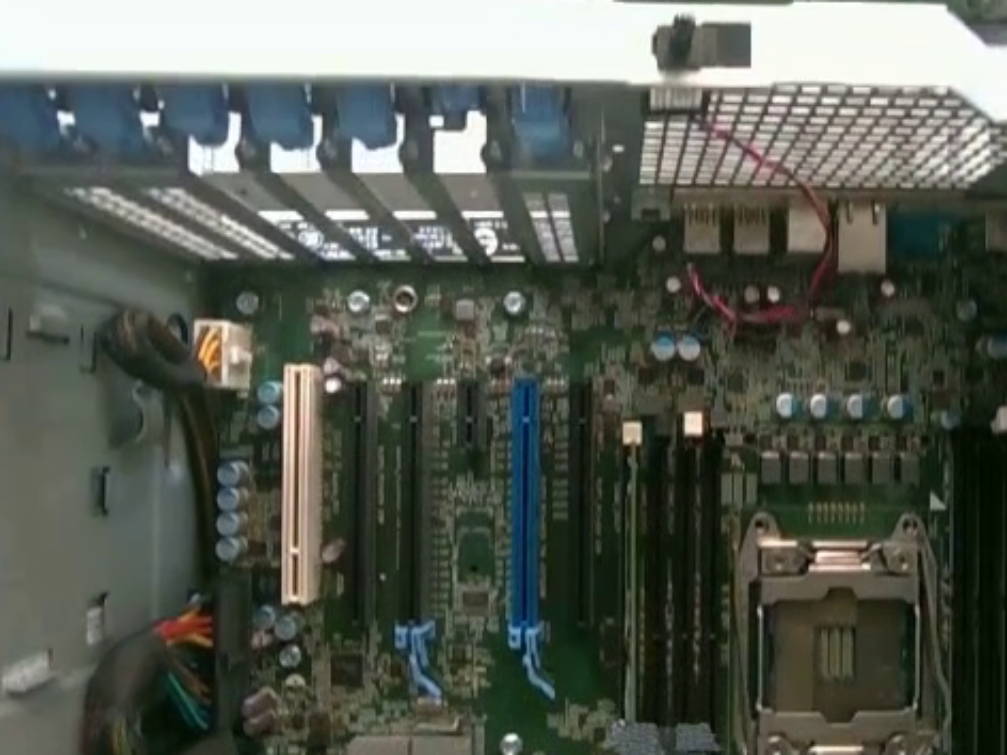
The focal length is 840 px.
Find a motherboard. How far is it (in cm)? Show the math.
Position in the image: (549, 515)
Endpoints: (244, 583), (980, 523)
Span in pixels = √((980 − 244)² + (583 − 523)²) = 738 px
Actual span ≈ 27.9 cm
Distance from the camera = focal length × actual span ÷ span in pixels = 840 × 27.9 ÷ 738 = 31.8 cm
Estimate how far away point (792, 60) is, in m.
0.170
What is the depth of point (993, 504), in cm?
31.9
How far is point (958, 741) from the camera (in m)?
0.316
